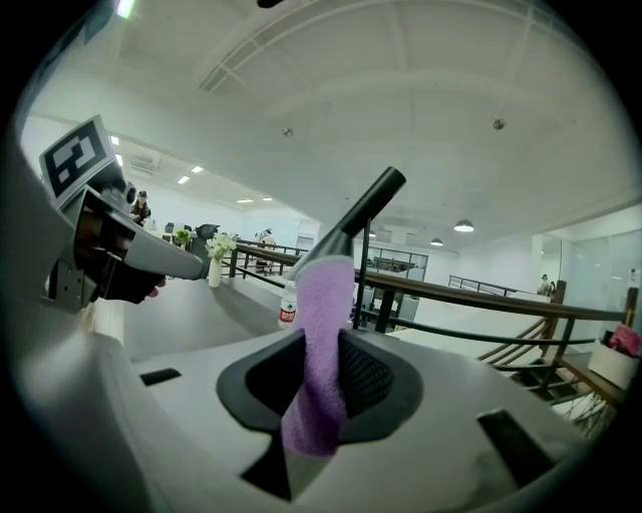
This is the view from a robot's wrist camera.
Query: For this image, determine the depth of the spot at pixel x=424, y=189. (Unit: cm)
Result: About 329.9cm.
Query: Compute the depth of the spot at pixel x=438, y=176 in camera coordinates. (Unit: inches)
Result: About 106.9in.
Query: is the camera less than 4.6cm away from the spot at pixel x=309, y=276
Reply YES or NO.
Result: NO.
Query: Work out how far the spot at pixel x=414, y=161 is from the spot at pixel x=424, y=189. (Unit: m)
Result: About 0.998m.
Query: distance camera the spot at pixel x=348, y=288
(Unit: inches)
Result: About 4.1in.
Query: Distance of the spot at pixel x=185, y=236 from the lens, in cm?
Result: About 136.6cm.
